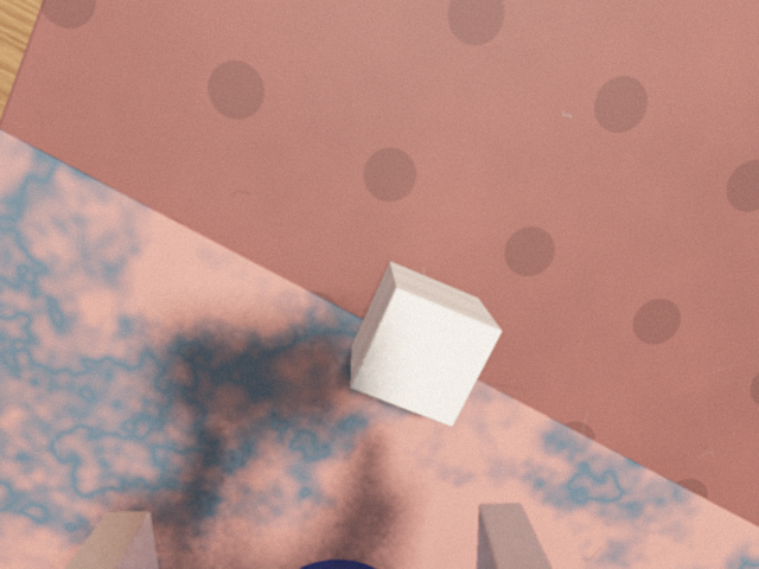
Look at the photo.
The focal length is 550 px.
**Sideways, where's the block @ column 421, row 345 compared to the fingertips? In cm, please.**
right 2.3 centimetres

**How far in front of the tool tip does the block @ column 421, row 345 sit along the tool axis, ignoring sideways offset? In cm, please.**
about 7.3 centimetres

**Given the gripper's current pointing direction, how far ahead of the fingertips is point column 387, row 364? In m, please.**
about 0.073 metres

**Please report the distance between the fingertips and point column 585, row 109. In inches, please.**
about 6.0 inches

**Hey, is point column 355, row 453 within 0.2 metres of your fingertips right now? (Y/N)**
Y

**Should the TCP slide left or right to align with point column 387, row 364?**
right

